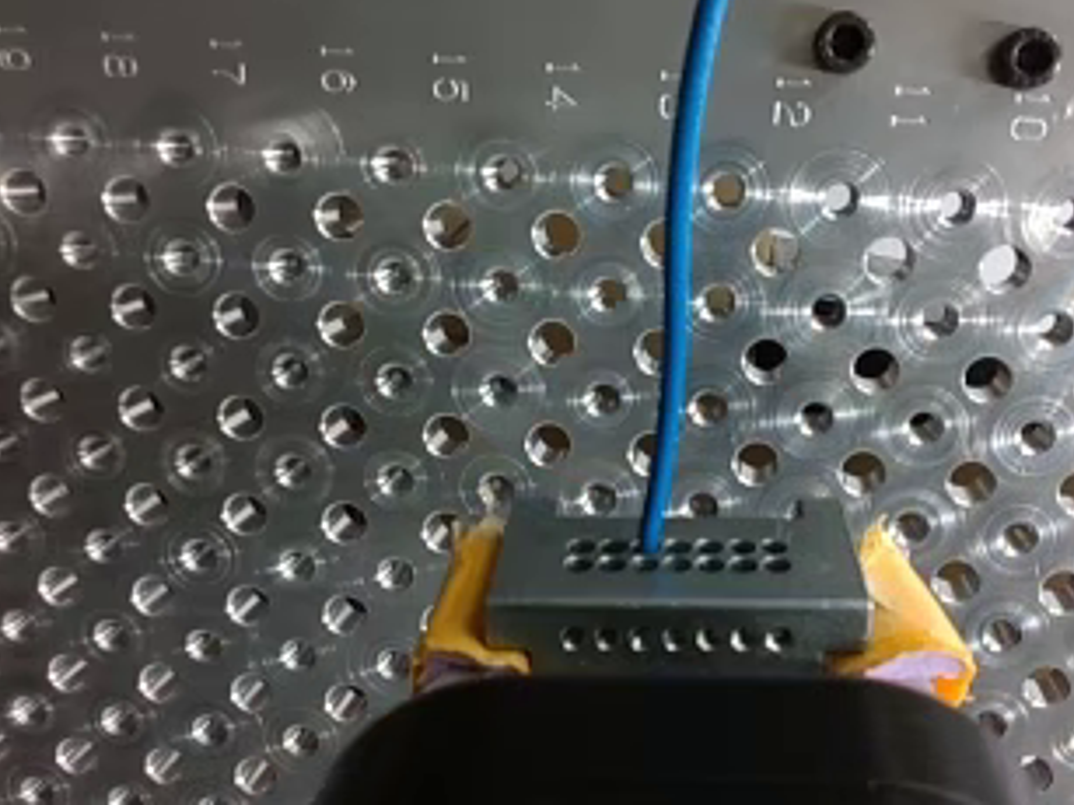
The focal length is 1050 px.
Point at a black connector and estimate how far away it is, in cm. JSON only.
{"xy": [1026, 57], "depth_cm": 17.6}
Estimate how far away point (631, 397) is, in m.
0.198
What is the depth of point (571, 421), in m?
0.200
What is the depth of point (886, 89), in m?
0.180
